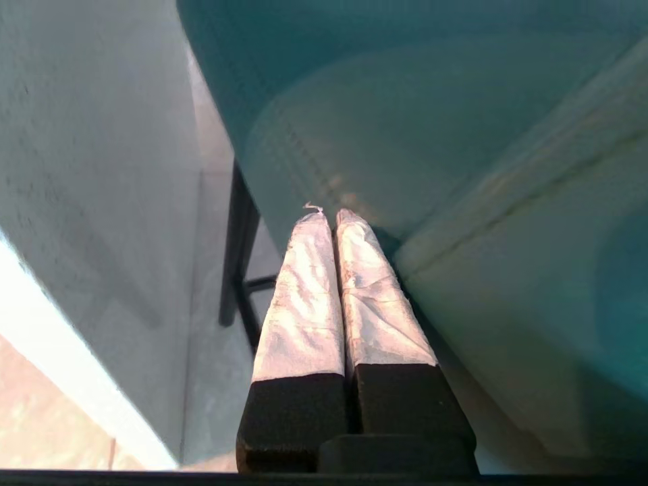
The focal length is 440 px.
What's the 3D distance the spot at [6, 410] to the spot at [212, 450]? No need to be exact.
0.31 m

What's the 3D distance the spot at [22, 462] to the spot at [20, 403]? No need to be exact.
0.08 m

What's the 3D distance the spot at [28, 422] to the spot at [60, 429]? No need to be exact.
0.05 m

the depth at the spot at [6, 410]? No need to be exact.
0.60 m

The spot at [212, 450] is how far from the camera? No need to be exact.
0.63 m

